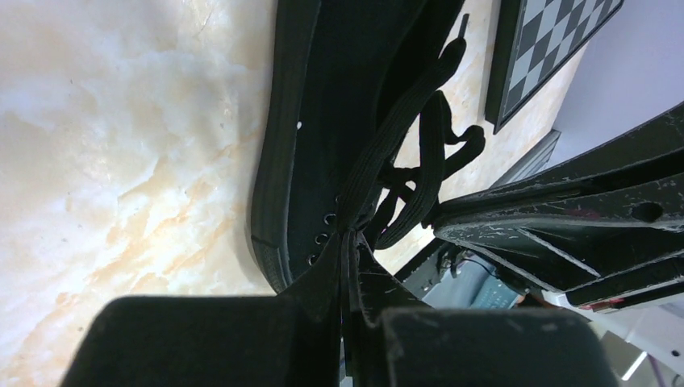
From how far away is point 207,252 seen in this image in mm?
216

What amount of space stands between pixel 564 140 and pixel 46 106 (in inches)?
32.98

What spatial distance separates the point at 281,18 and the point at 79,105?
9.2 centimetres

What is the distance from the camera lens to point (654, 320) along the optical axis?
41.0 centimetres

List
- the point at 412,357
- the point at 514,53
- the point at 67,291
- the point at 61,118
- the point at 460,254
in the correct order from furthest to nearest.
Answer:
the point at 460,254 > the point at 514,53 > the point at 67,291 > the point at 61,118 > the point at 412,357

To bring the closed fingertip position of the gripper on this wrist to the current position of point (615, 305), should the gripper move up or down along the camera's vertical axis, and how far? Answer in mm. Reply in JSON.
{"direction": "down", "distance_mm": 35}

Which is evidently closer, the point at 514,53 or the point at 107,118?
the point at 107,118

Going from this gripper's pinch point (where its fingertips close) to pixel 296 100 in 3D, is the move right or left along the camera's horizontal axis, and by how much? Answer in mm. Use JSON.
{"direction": "left", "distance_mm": 25}

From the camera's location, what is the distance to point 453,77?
0.315m

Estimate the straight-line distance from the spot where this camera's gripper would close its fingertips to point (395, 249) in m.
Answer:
0.290

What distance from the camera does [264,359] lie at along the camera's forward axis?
0.031 m

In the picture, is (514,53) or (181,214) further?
(514,53)

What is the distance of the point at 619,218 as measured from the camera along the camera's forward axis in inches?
5.31

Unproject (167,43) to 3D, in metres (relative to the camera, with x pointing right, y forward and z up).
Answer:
(-0.074, 0.141, 0.061)

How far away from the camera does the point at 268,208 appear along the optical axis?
20.5cm

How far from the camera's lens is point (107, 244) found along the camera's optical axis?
0.167 metres

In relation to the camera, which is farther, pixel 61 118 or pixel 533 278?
pixel 533 278

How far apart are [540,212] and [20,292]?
0.746ft

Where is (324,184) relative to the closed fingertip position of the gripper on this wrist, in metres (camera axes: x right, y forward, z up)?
(-0.013, 0.048, 0.025)

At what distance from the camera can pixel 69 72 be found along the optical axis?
0.407 feet

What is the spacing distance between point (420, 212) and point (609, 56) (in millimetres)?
642

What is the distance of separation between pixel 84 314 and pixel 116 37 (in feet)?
0.457

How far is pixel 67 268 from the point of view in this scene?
0.160m

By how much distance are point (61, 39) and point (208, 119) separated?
6.3cm

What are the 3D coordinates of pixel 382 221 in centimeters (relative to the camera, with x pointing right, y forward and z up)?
(1.8, 17.9, -1.4)

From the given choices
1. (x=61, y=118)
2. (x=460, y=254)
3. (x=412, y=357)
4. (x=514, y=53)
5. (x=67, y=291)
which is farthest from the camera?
(x=460, y=254)

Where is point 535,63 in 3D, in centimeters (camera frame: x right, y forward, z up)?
(20.5, 37.9, 14.3)
